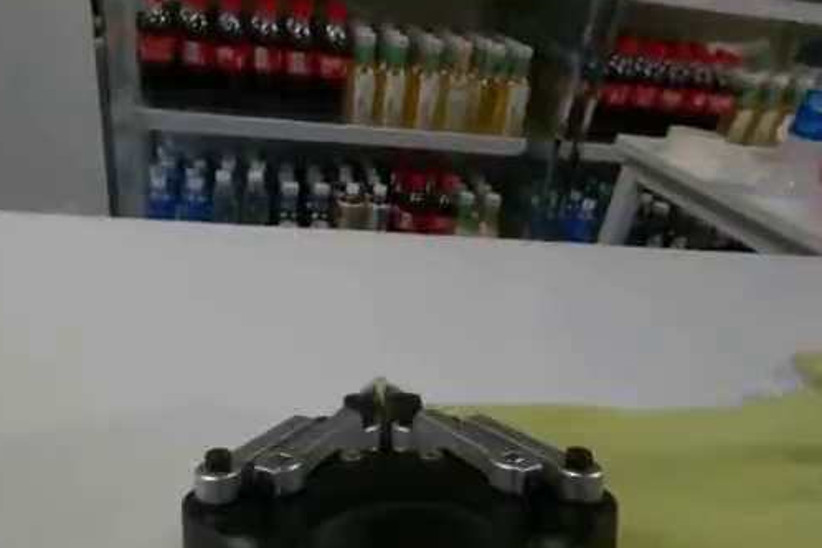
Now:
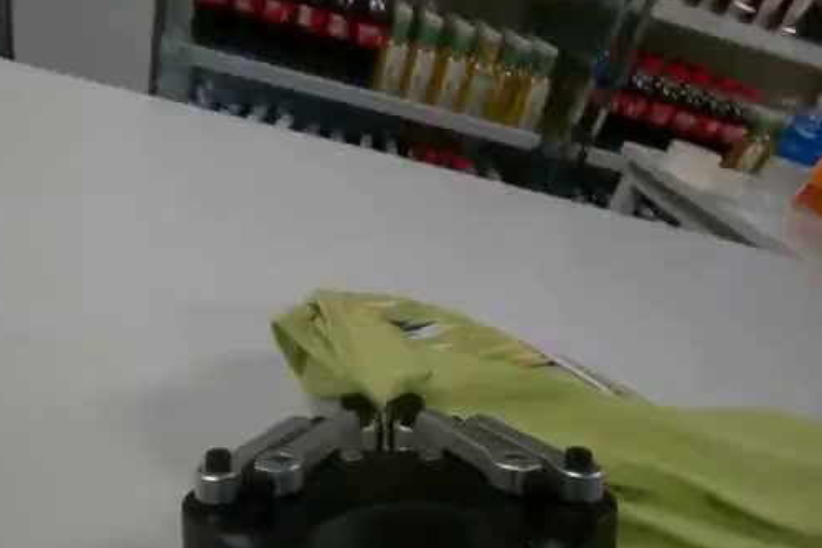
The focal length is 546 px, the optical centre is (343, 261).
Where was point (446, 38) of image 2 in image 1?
[413, 57]
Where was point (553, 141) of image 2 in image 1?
[542, 142]
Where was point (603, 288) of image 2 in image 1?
[694, 380]
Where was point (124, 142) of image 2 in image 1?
[89, 304]
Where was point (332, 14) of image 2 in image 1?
[290, 52]
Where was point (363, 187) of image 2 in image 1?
[383, 294]
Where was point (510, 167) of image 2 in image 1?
[500, 178]
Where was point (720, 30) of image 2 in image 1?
[697, 1]
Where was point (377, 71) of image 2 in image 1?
[346, 103]
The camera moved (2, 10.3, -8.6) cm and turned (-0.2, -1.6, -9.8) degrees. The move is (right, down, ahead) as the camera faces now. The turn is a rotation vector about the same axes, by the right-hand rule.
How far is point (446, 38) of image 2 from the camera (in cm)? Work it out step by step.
In image 1: (413, 57)
Lens distortion: small
Without the rotation = (413, 57) rotated by (0.2, 1.6, 9.8) degrees = (463, 70)
Disparity in y = 70 - 38 = 32 px
Pixels from centre = 70 - 261 = -191 px
Depth = (focal length · move down - pixels from centre · move ahead) / disparity = (546 · 10.3 - (-191) · (-8.6)) / 32 = (5623.8 - 1642.6) / 32 = 3981.2 / 32 = 124.4 cm
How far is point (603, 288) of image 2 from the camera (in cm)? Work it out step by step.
In image 1: (694, 380)
Lens distortion: small
Without the rotation = (694, 380) rotated by (0.2, 1.6, 9.8) degrees = (690, 440)
Disparity in y = 440 - 288 = 152 px
Pixels from centre = 440 - 261 = 179 px
Depth = (focal length · move down - pixels from centre · move ahead) / disparity = (546 · 10.3 - 179 · (-8.6)) / 152 = (5623.8 - (-1539.4)) / 152 = 7163.2 / 152 = 47.1 cm
